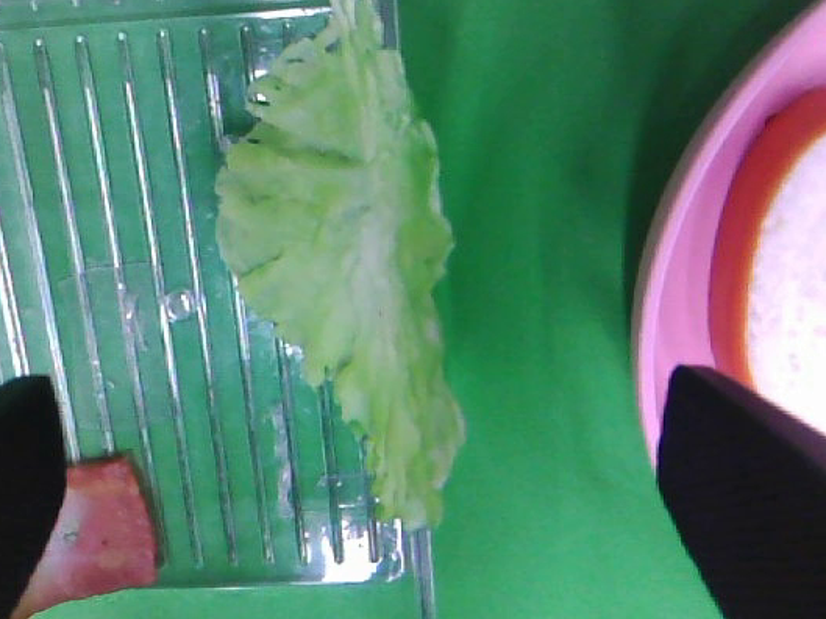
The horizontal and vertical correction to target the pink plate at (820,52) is eleven centimetres to the right and five centimetres up.
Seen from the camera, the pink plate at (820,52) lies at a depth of eighteen centimetres.
